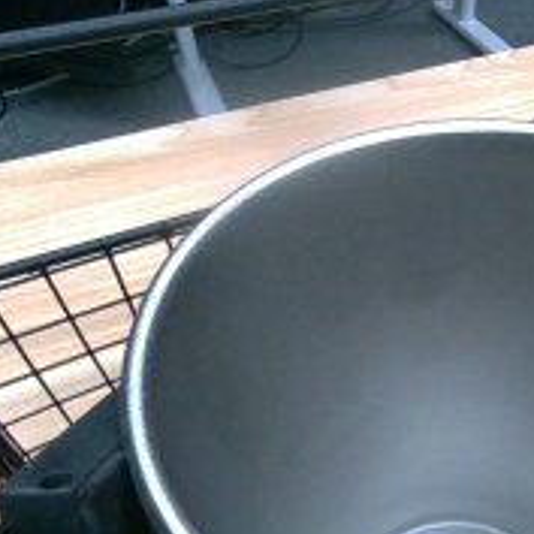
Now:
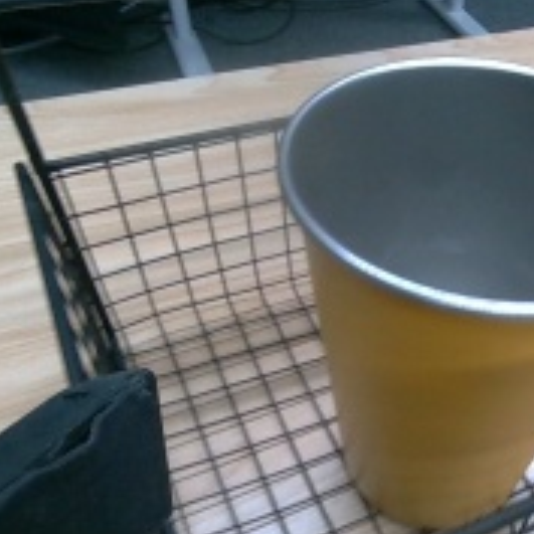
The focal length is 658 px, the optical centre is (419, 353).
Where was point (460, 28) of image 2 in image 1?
[473, 39]
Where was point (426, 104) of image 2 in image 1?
[417, 195]
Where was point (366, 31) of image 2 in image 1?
[377, 47]
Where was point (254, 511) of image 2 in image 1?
out of view
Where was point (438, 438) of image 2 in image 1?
out of view
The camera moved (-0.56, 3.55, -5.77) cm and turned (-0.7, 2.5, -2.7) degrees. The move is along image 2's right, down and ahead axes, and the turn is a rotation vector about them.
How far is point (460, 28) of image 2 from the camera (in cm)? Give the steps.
Same point in image 1: (473, 39)
Lens distortion: small
Without the rotation = (473, 39) rotated by (0.7, -2.5, 2.7) degrees = (459, 32)
Shift in y = 32 − 28 = 4 px, too small to triangulate
Depth by eye ≈ 169.7 cm
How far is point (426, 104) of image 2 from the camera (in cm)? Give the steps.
Same point in image 1: (417, 195)
Lens distortion: small
Without the rotation = (417, 195) rotated by (0.7, -2.5, 2.7) degrees = (396, 186)
Shift in y = 186 − 104 = 82 px
Pixels from centre = 186 − 353 = -167 px
Depth = (focal length × move down − pixels from centre × move ahead) / shift = (658 × 3.55 − (-167) × (-5.77)) / 82 = (2335.9 − 963.59) / 82 = 1372.31 / 82 = 16.7 cm
